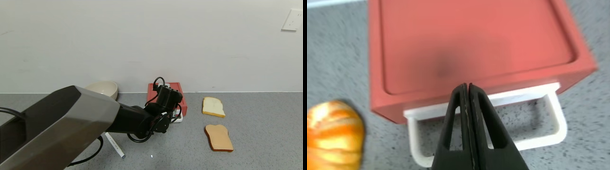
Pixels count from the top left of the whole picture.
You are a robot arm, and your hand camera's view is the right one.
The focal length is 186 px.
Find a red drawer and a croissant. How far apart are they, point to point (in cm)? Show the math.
Red drawer: at (472, 48), depth: about 17.0 cm
Croissant: at (321, 148), depth: about 17.7 cm
Offset across the image: about 17.3 cm
Depth offset = 17.7 - 17.0 = 0.7 cm
Straight-line distance = sqrt(offset across the image^2 + depth offset^2) = sqrt(17.3^2 + 0.7^2) = 17.3 cm
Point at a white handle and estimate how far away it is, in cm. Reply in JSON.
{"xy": [556, 120], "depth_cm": 17.5}
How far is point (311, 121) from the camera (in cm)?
21.7
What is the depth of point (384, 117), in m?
0.178
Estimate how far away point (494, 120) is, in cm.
9.3
